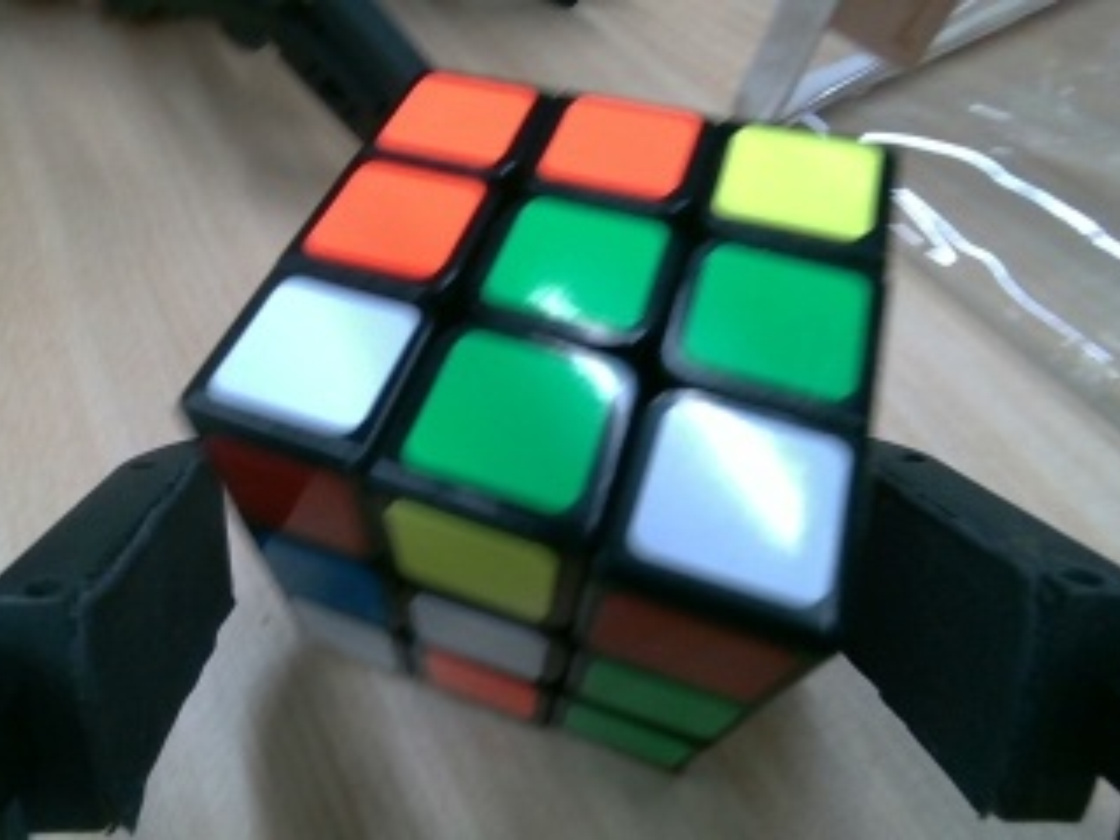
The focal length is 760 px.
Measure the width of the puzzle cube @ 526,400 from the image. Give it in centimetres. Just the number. 5.1
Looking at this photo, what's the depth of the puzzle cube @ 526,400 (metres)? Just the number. 0.063
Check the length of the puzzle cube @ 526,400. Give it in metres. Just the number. 0.074
